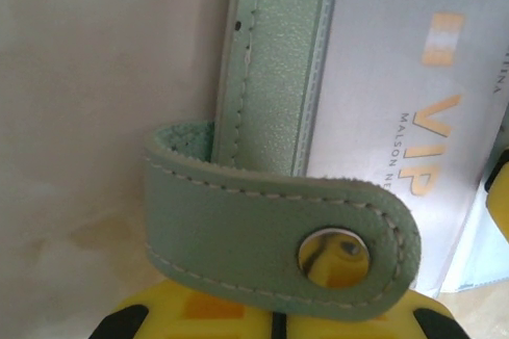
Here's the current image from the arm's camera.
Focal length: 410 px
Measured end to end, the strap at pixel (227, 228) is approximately 40 millimetres.
